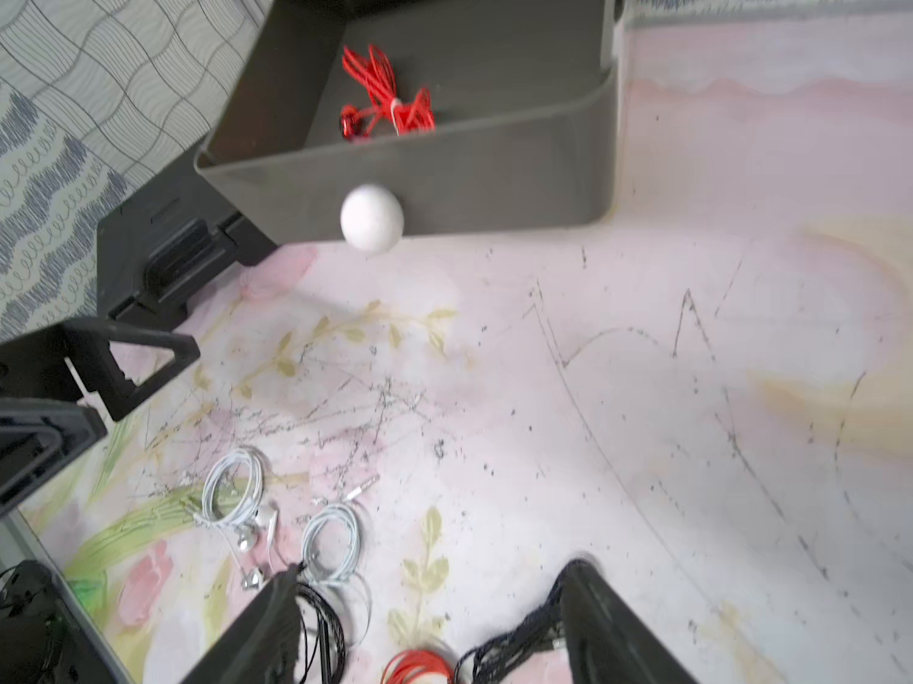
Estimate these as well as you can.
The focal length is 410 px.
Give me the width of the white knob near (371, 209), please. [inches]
1.1 in
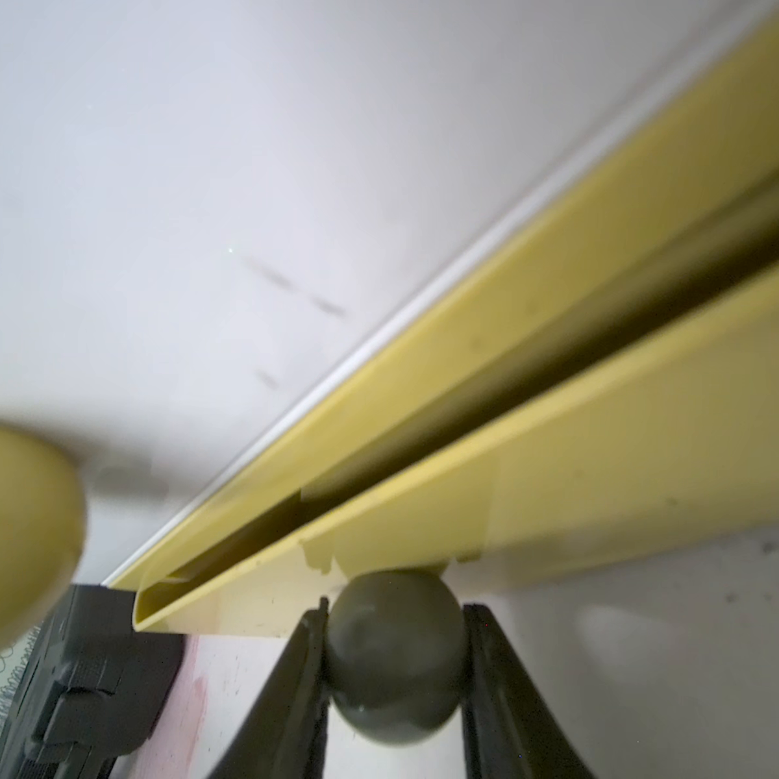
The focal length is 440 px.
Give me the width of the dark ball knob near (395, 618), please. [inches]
1.0 in
